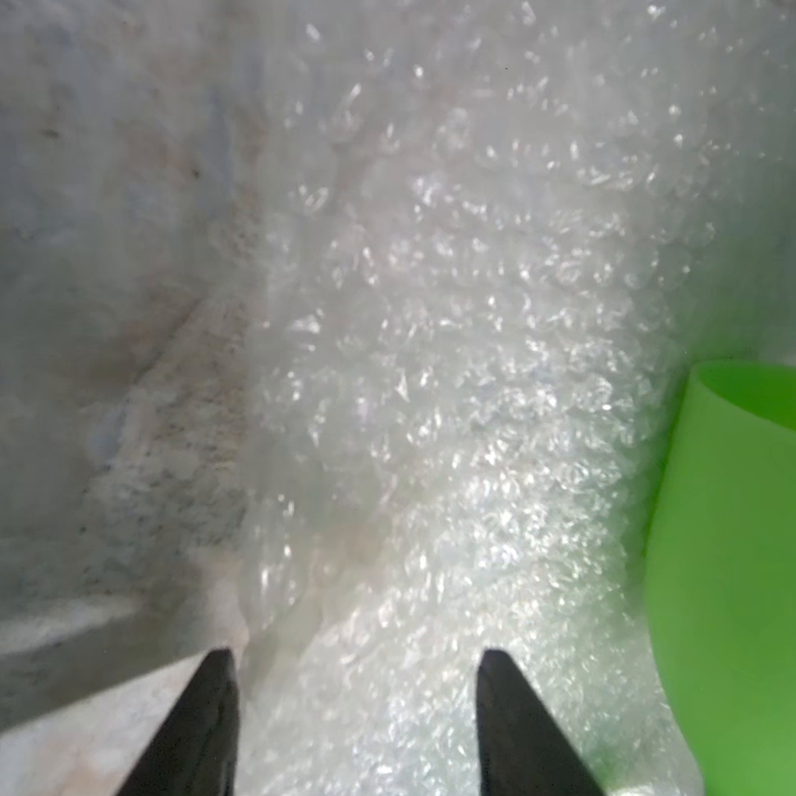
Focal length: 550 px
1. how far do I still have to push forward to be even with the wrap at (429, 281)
That'd be 3.5 centimetres.
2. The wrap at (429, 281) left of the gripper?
no
